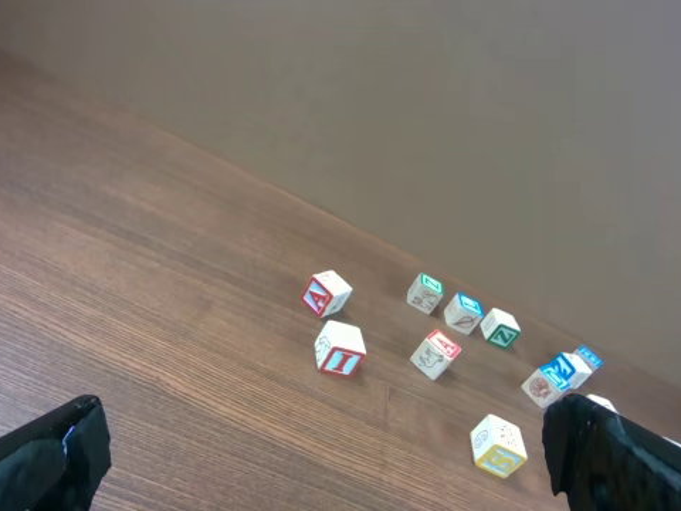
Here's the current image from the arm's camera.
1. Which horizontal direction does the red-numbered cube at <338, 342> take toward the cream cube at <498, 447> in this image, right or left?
right
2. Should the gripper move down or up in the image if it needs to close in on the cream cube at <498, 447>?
down
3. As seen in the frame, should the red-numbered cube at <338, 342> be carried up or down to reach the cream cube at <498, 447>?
down
